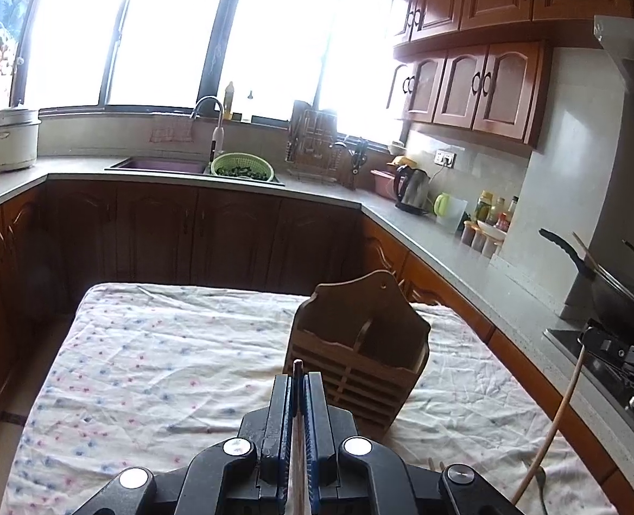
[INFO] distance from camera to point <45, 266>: 3.8ft
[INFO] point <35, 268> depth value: 3.4ft
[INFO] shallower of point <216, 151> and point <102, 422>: point <102, 422>
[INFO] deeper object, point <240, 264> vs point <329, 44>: point <329, 44>
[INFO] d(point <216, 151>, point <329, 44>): 3.4ft
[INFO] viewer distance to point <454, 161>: 5.6ft
